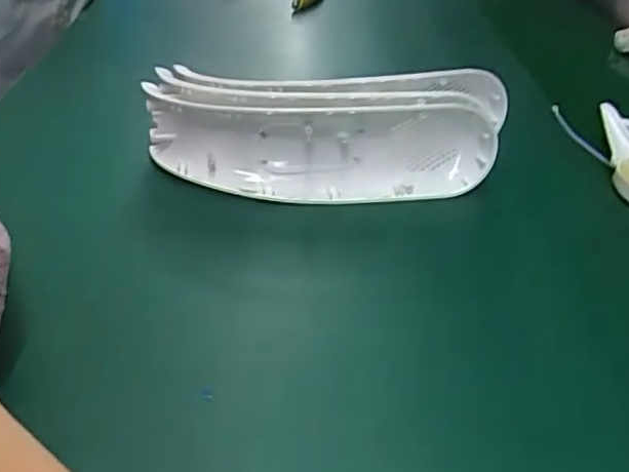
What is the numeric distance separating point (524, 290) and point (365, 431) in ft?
0.511

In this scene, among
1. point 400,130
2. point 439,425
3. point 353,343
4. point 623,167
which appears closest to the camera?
point 400,130

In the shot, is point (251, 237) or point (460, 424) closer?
point (251, 237)

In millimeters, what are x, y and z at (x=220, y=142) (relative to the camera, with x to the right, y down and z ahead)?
(-52, -52, 351)

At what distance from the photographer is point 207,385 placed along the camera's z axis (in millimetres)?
443

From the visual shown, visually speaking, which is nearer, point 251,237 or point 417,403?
point 251,237

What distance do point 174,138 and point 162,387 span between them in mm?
178

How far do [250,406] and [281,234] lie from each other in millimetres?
162

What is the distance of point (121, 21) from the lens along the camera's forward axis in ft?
2.808

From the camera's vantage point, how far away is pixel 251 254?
0.366 m

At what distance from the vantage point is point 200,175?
35.1 centimetres

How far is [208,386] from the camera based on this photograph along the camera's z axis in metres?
0.444

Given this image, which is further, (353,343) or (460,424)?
(460,424)

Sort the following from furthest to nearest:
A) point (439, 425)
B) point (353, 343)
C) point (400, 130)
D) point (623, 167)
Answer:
point (439, 425) → point (353, 343) → point (623, 167) → point (400, 130)

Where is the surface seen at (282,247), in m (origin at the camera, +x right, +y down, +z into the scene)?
(-0.018, 0.007, 0.362)

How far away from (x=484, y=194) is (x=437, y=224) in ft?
0.105

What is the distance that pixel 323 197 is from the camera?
13.65 inches

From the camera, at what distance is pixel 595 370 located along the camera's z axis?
487 mm

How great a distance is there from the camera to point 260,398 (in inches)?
17.79

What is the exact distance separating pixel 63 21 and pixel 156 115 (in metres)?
0.299

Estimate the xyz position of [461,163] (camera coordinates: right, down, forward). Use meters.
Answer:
(0.082, -0.041, 0.357)

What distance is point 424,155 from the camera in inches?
14.04

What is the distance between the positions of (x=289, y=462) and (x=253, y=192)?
234mm
